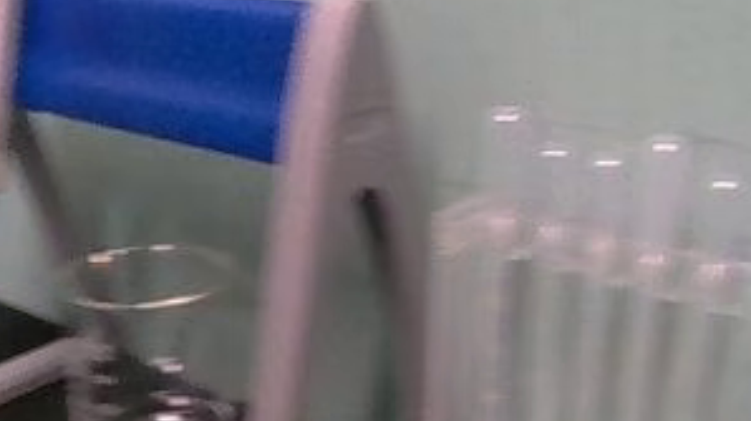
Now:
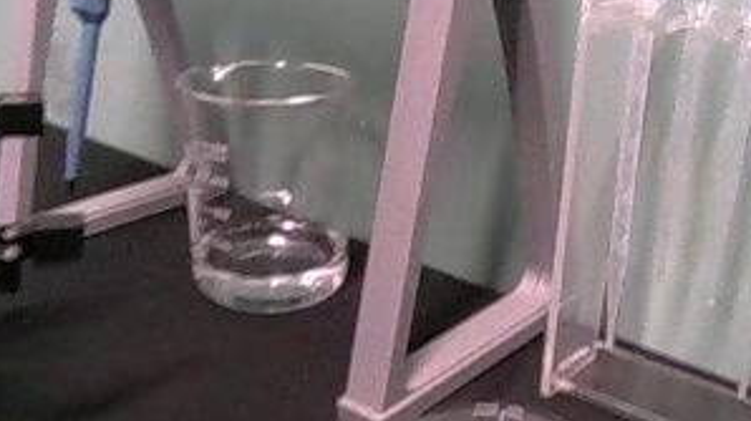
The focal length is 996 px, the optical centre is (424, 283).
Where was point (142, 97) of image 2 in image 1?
[31, 258]
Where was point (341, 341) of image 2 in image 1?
out of view
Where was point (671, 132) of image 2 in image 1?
[535, 331]
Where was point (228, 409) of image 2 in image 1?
out of view
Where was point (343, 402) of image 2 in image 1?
out of view
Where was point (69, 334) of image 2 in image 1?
out of view
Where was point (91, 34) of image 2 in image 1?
out of view
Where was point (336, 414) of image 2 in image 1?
out of view
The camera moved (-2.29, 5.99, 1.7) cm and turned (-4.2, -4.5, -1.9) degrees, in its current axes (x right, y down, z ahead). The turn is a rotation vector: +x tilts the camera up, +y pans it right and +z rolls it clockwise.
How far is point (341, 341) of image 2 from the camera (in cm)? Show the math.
In image 1: out of view, so can't triangulate
Estimated depth ≈ 51.2 cm
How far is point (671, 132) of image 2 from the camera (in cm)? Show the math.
In image 1: (535, 331)
Lens distortion: small
With the camera's turn undone = (535, 331) rotated by (4.2, 4.5, 1.9) degrees = (614, 263)
Parallax in y = 263 − 132 = 131 px
Pixels from centre = 263 − 283 = -20 px
Depth = (focal length × move down − pixels from centre × move ahead) / parallax = (996 × 5.99 − (-20) × 1.7) / 131 = (5966.04 − (-34)) / 131 = 6000.04 / 131 = 45.8 cm
